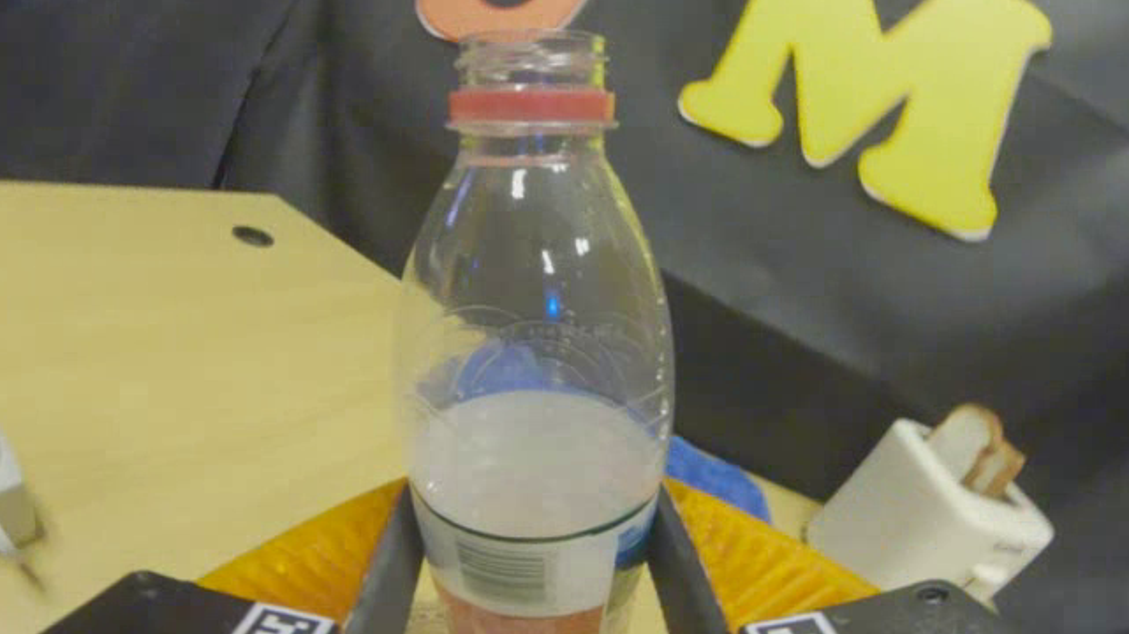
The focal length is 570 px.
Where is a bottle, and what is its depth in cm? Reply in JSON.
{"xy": [531, 328], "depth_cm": 9.2}
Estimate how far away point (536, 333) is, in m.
0.092
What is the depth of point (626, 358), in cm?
9.7
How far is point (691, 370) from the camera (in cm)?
57.9
